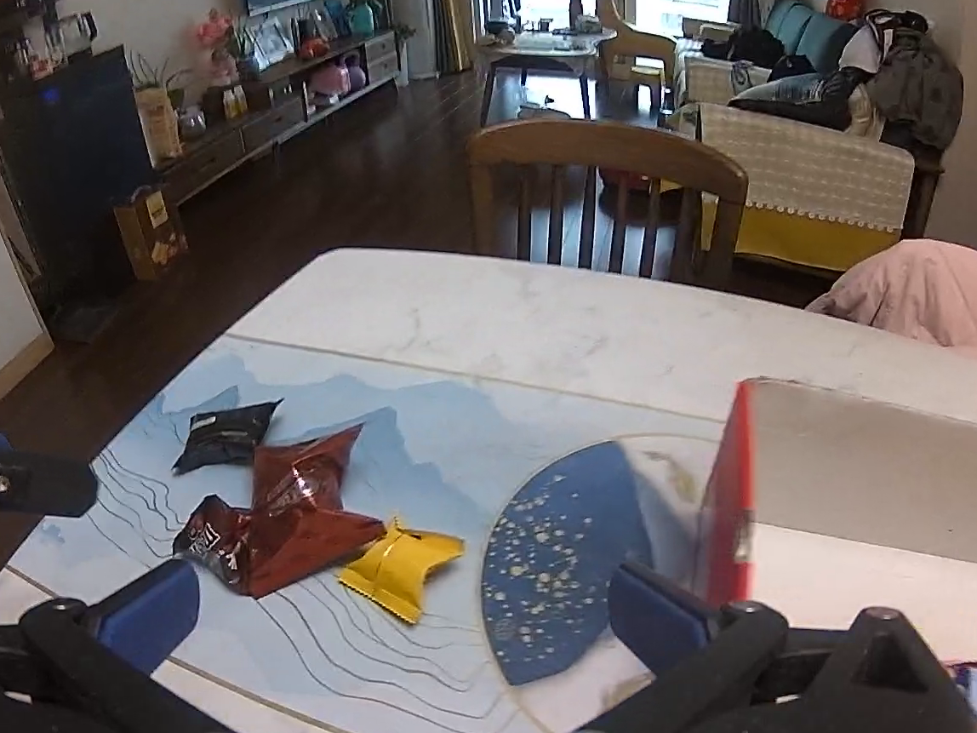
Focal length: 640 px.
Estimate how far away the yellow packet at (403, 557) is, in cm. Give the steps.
True size ≈ 5.0 cm
Edges: (373, 603), (422, 531)
Size in pixels = √((422 − 373)² + (603 − 531)²) = 87 px
Depth = focal length × true size / size in pixels = 640 × 5.0 / 87 = 36.8 cm
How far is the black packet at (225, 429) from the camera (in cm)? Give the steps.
True size ≈ 4.0 cm
Edges: (222, 410), (232, 464)
Size in pixels = √((232 − 222)² + (464 − 410)²) = 55 px
Depth = focal length × true size / size in pixels = 640 × 4.0 / 55 = 46.5 cm
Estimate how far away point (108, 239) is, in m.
2.150
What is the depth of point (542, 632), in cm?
33.1
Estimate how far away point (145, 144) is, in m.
2.176
